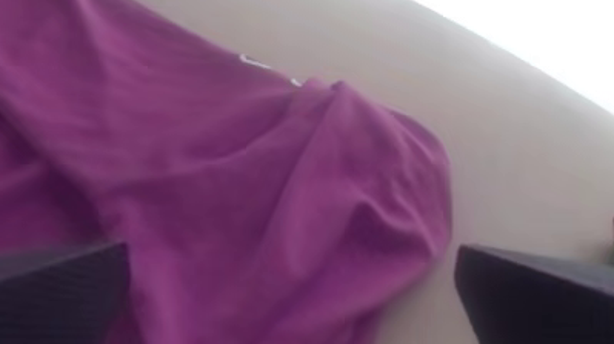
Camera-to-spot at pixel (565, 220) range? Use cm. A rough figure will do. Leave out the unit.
30

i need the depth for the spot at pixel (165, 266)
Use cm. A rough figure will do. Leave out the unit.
21

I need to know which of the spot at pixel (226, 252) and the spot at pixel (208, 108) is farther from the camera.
spot at pixel (208, 108)

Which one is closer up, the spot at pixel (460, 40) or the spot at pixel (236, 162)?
spot at pixel (236, 162)

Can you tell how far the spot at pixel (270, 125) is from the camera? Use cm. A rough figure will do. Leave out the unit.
27

